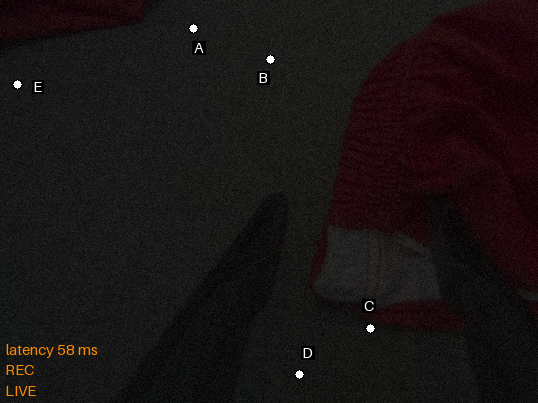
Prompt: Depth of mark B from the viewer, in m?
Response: 0.185

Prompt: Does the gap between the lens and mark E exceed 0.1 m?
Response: Yes.

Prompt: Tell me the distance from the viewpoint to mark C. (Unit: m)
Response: 0.109

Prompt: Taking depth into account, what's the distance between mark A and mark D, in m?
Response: 0.190

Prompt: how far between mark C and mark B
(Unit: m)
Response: 0.142

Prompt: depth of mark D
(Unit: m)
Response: 0.107

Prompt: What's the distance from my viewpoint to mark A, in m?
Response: 0.210

